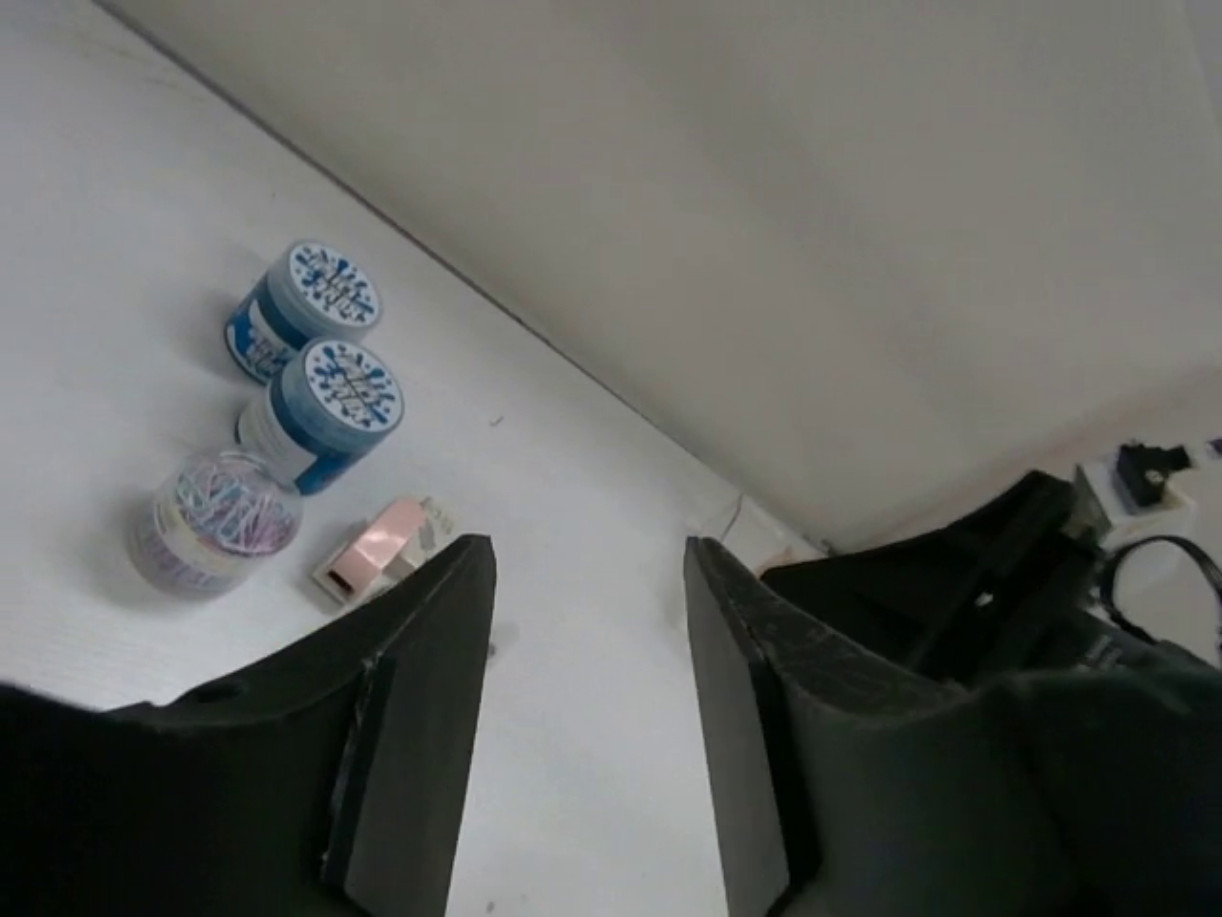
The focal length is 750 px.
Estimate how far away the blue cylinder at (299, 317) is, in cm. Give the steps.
Physical size ≈ 9.0 cm
Edges: (245, 372), (353, 263)
Size in pixels = √((353 - 245)² + (372 - 263)²) = 153 px
Depth = focal length · physical size / size in pixels = 750 · 9.0 / 153 = 44.1 cm
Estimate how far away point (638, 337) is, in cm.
77.3
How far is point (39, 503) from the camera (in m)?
0.322
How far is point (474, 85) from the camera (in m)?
0.574
